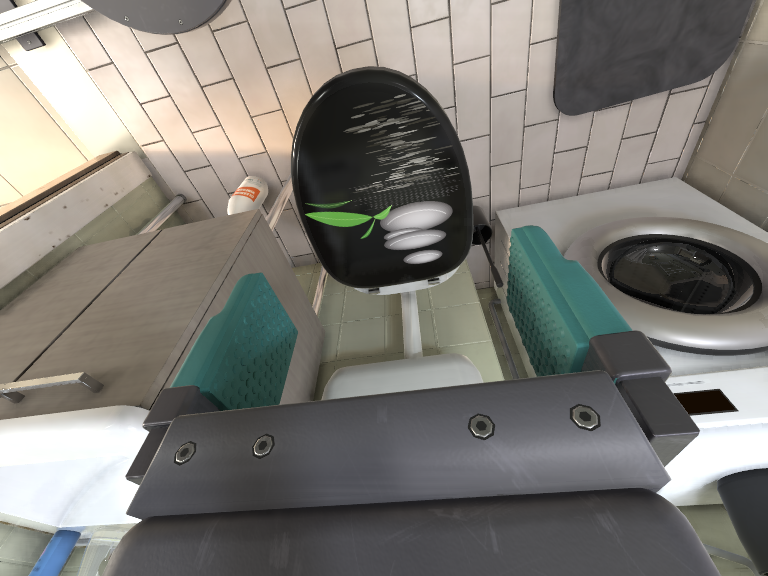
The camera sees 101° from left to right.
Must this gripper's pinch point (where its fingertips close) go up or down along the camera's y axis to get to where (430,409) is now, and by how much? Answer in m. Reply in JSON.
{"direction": "down", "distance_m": 0.024}

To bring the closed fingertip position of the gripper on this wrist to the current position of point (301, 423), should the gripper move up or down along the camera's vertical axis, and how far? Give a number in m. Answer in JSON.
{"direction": "down", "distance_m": 0.029}

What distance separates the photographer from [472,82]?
2.962 feet

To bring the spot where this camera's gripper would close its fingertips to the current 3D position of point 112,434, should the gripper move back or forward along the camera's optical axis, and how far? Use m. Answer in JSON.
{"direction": "forward", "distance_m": 0.215}

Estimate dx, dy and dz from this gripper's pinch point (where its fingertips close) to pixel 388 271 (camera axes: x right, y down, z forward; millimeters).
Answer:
(9, -40, 648)

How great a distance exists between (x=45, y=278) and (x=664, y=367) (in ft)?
3.400

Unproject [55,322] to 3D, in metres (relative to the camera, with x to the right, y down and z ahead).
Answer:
(-0.578, 0.061, 0.558)

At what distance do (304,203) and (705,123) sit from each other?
1235 mm

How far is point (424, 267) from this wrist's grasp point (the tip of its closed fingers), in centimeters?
64.9

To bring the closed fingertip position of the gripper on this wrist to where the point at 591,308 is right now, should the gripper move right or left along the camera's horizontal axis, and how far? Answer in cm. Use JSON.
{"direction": "right", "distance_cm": 5.0}

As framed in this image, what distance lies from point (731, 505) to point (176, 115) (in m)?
1.625

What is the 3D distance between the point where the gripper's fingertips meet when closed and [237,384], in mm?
65

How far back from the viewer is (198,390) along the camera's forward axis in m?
0.087

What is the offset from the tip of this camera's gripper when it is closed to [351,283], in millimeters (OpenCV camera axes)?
(-85, -11, 675)

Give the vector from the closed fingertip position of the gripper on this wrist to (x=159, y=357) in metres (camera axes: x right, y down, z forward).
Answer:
(-0.307, 0.095, 0.299)

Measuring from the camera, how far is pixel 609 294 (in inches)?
28.39

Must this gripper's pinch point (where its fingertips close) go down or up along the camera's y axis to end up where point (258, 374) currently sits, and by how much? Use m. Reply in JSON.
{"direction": "down", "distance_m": 0.031}

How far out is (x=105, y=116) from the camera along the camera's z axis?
0.963m

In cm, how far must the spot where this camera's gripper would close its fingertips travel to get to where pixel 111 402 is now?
44.7

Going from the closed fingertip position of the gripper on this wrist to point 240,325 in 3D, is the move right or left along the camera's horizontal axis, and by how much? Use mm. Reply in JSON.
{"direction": "left", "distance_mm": 50}
